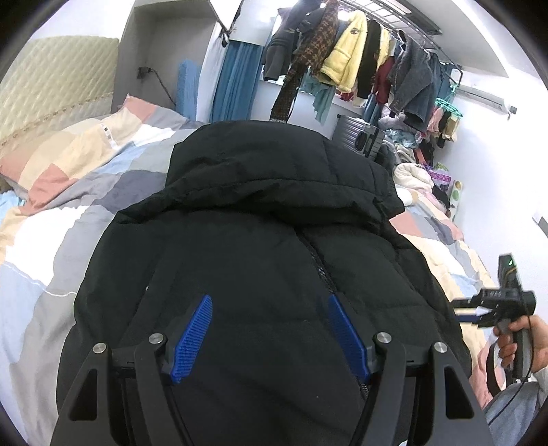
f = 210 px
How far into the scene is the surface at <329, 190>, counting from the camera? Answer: about 32.8 centimeters
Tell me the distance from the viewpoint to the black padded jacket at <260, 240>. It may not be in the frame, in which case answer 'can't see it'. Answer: about 28.7 centimeters
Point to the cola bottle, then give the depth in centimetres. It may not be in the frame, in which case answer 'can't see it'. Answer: can't see it
